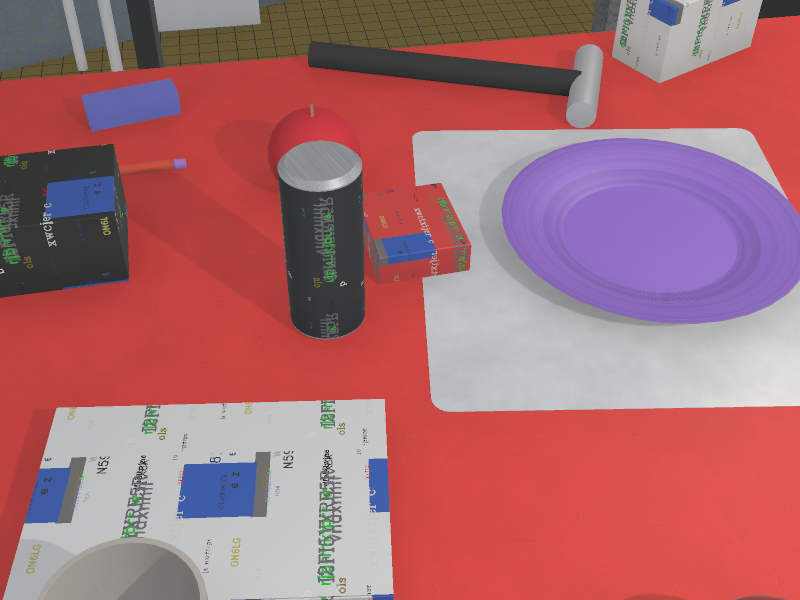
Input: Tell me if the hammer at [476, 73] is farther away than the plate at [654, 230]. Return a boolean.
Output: True
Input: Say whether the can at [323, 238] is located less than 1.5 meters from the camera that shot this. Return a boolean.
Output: True
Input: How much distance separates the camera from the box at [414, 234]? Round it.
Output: 0.74 meters.
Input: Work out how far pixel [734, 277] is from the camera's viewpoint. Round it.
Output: 0.74 meters.
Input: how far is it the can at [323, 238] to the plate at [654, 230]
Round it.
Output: 0.29 meters.
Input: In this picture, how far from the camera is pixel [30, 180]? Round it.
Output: 0.73 meters.
